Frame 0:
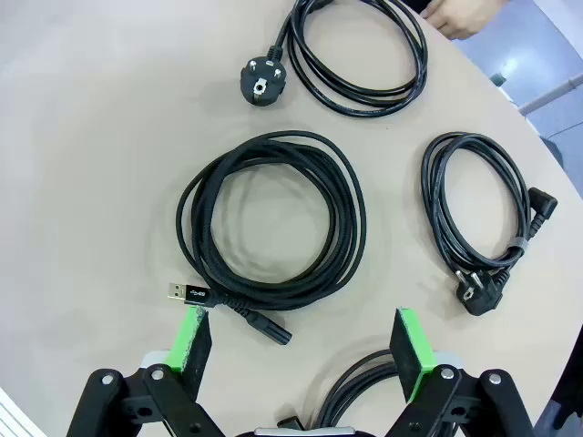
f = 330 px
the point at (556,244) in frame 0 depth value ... 31.3 centimeters.
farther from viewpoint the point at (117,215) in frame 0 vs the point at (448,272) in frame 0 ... The point at (448,272) in frame 0.
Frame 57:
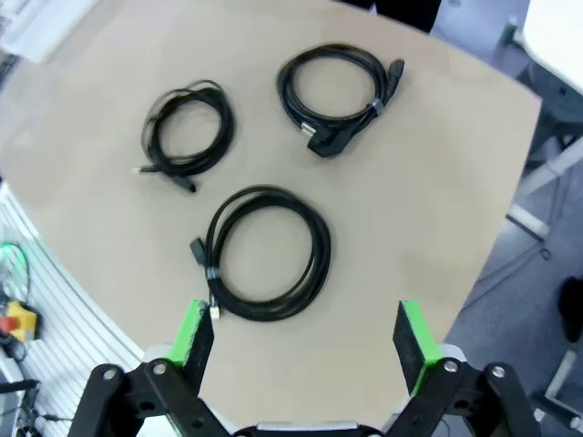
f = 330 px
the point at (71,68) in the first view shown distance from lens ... 24.0 centimeters.
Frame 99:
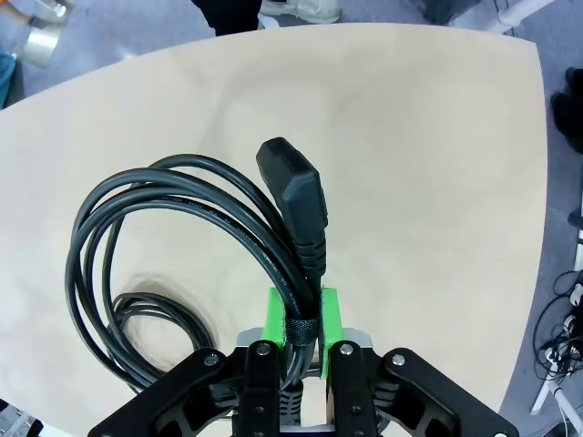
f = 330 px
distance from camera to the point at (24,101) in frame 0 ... 22.8 centimeters.
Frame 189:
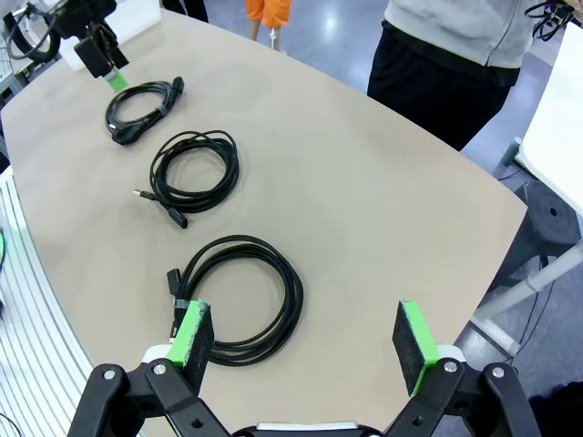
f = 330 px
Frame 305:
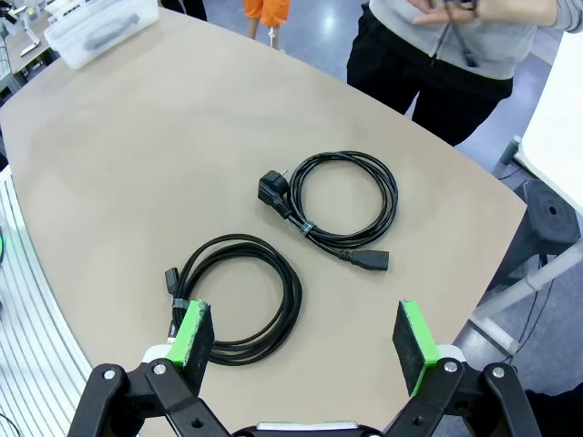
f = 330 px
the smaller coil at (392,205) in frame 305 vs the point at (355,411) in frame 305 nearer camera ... The point at (355,411) in frame 305.
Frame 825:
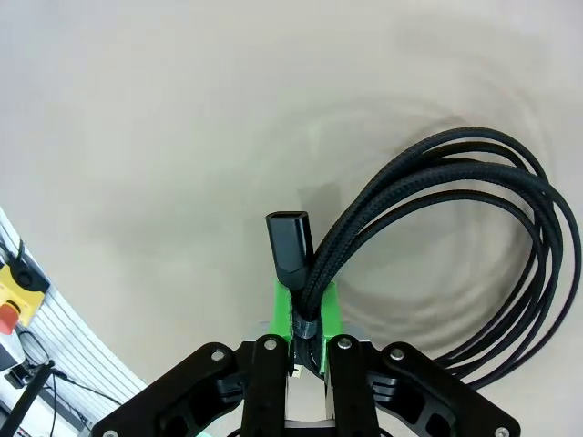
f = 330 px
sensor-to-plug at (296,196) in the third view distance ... 11.8 centimeters.
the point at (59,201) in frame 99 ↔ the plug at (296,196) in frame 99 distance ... 35.6 centimeters.
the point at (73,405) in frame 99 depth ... 43.2 centimeters.
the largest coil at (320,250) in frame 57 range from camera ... 36.7 centimeters.
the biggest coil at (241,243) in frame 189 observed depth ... 42.4 centimeters.
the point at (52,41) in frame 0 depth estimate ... 23.8 centimeters.
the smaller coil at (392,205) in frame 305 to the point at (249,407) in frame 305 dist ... 30.5 centimeters.
